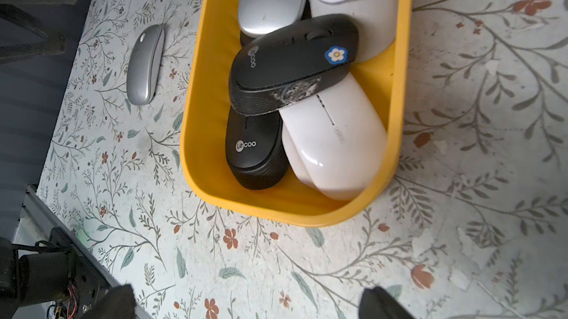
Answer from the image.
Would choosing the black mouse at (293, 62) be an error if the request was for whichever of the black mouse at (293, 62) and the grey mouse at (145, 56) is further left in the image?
yes

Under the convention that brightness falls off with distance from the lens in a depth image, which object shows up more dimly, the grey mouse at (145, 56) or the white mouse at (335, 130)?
the grey mouse

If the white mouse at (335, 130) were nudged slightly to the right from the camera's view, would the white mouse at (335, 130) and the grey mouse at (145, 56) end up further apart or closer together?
further apart

